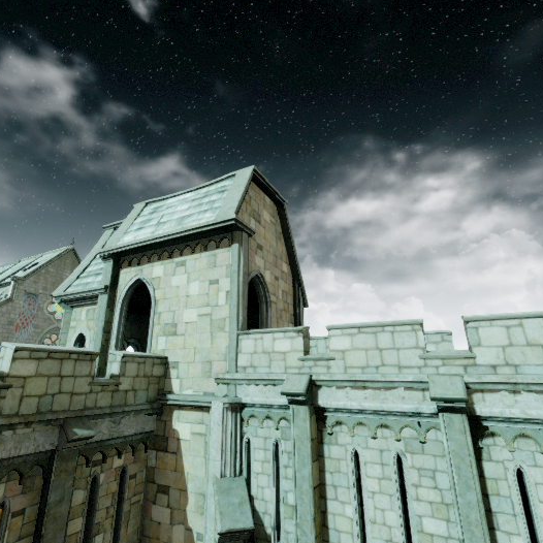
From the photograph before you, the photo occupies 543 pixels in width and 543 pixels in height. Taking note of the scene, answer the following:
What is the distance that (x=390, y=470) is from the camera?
314 inches

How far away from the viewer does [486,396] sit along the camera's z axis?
7390 mm

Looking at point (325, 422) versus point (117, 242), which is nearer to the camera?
point (325, 422)

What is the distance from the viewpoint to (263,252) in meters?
13.6

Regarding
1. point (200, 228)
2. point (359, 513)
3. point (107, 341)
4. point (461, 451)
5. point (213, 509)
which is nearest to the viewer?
point (461, 451)

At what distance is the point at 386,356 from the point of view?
8.41 metres

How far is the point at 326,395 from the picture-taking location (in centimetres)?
879

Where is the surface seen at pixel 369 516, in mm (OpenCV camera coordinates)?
(2199, 5599, 7914)

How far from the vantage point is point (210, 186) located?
13769 millimetres

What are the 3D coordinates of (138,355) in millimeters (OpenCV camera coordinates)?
(-4209, 2640, 10252)

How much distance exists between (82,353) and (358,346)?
23.9 feet

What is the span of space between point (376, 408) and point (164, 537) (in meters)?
7.38

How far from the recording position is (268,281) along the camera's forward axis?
1365 centimetres

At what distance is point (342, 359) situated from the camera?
886 centimetres

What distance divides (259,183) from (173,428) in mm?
9646

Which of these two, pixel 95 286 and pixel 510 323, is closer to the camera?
pixel 510 323

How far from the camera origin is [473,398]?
7480 millimetres

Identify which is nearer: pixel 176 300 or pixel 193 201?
pixel 176 300

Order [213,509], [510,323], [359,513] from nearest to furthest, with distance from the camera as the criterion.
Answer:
[510,323] → [359,513] → [213,509]

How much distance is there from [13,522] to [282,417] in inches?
254

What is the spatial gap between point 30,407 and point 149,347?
15.1 feet

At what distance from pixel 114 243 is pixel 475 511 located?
1385 cm

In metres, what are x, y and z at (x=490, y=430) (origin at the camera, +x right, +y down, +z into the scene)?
(4.56, 3.32, 7.34)
